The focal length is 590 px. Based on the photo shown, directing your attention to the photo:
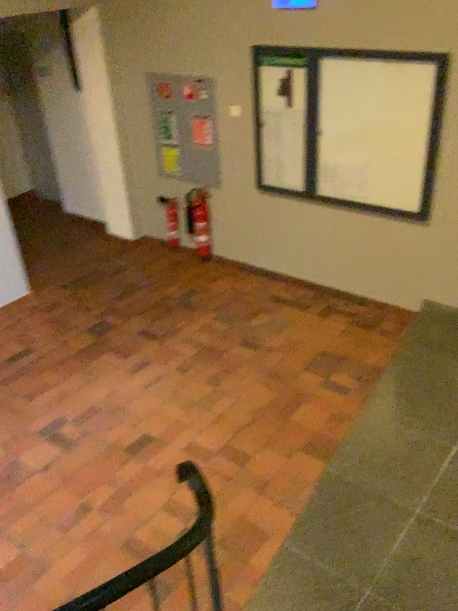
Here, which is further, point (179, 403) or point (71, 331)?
point (71, 331)

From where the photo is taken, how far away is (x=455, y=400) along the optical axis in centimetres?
364

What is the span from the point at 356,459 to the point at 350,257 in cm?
210

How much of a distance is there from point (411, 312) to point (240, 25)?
8.65 ft

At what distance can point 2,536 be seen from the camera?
3.18 metres

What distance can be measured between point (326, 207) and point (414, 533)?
280 cm

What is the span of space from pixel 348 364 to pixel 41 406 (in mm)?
2186

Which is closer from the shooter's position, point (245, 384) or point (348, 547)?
point (348, 547)

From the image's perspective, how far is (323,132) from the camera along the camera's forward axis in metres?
4.61

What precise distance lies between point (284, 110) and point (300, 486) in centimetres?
294

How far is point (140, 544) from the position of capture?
307cm

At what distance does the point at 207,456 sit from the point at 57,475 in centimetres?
90

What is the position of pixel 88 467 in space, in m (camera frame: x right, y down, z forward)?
(-0.85, 0.98, 3.57)

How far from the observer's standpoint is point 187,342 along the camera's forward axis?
15.4 feet

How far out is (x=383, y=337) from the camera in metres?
4.54

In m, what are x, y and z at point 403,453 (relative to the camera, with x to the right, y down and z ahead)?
(0.98, 0.83, 3.31)

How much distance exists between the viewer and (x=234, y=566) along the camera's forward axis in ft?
9.63

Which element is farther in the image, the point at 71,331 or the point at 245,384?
the point at 71,331

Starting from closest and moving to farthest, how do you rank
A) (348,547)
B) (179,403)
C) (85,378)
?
(348,547) < (179,403) < (85,378)

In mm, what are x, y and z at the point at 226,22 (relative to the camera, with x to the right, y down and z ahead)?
(-20, -2260, 4783)

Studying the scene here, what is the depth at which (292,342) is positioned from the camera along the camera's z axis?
4574mm

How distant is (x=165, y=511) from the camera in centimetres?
324

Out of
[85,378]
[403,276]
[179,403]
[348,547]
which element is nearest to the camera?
[348,547]
